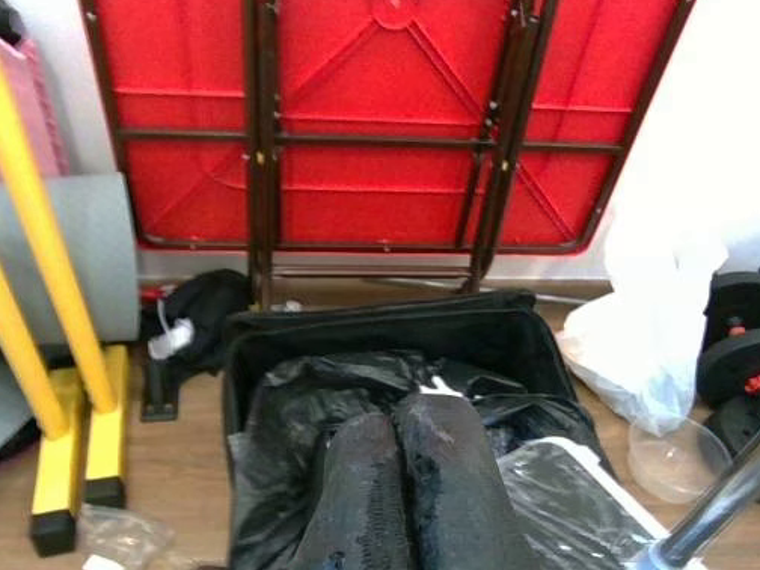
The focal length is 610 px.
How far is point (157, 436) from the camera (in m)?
1.041
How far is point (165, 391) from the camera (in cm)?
108.1
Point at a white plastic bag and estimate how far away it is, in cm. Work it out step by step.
Position in the image: (628, 343)
Edges: (615, 410), (661, 227)
Size in pixels = √((661 - 615)² + (410 - 227)²) = 189 px
Real size ≈ 34.6 cm
Distance from the camera = focal length × real size / size in pixels = 610 × 34.6 / 189 = 111.7 cm
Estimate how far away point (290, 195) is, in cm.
102.2
